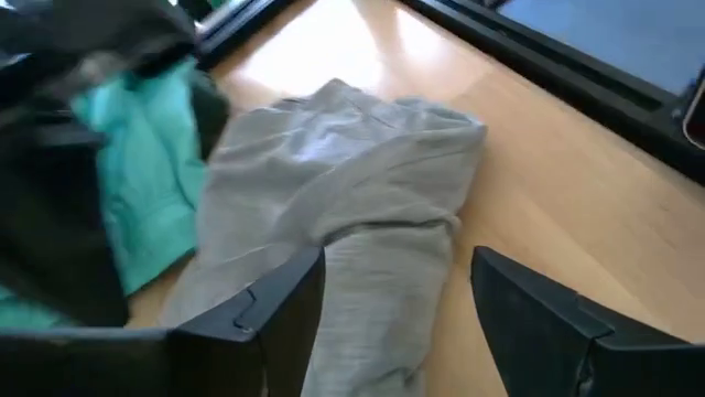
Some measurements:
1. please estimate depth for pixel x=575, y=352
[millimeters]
60 mm
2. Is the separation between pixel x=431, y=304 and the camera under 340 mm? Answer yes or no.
yes
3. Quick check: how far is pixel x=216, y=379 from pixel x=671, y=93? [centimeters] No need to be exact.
21 cm
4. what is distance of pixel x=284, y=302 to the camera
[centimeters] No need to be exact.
7 cm
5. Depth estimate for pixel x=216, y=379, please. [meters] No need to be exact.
0.05 m
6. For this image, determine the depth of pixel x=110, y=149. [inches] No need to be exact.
10 in
